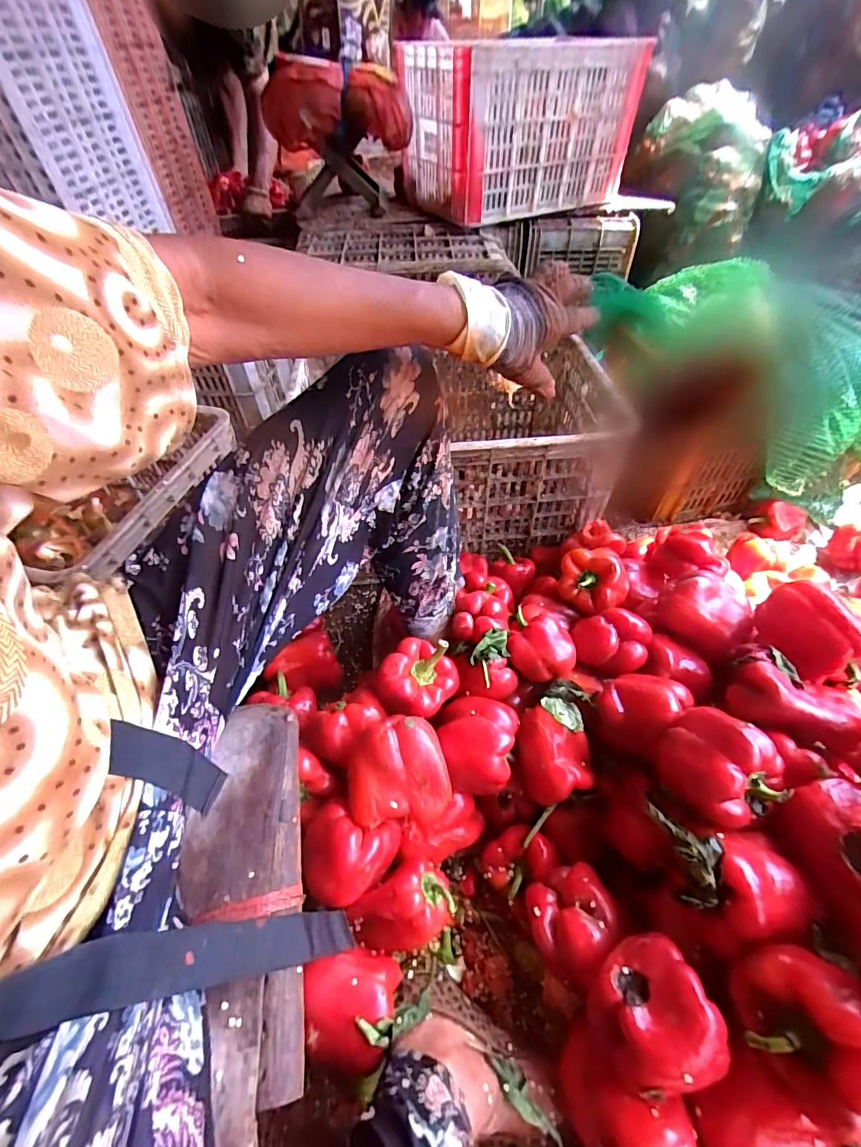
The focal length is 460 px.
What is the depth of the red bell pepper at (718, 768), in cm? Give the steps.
Edge pixels: (654, 767), (784, 767)
True size ≈ 12.3 cm
Size in pixels = 784 − 654 = 130 px
Depth = focal length × true size ÷ size in pixels = 460 × 12.3 ÷ 130 = 43.5 cm
